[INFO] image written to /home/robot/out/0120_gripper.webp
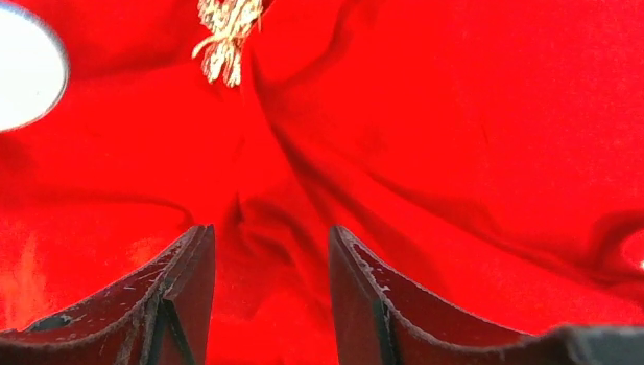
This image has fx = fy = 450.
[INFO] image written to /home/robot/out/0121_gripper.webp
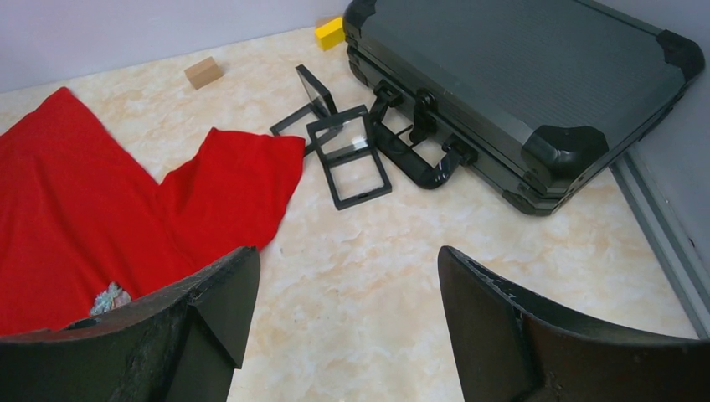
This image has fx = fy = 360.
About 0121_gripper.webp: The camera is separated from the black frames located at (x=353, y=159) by 459 mm.
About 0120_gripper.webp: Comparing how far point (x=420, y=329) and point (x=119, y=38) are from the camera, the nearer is point (x=420, y=329).
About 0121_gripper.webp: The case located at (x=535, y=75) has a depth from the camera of 342 mm.
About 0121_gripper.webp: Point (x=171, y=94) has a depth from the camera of 585 mm.
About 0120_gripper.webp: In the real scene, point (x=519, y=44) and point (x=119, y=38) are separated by 156 mm, point to point.
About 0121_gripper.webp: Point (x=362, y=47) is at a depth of 446 mm.
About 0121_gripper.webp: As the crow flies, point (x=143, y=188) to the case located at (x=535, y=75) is 497 mm.
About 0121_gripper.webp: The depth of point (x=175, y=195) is 465 mm.
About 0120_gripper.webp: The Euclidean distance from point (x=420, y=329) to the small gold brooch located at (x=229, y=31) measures 131 mm.
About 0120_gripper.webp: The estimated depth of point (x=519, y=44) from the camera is 175 mm.
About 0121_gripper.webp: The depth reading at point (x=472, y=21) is 393 mm.
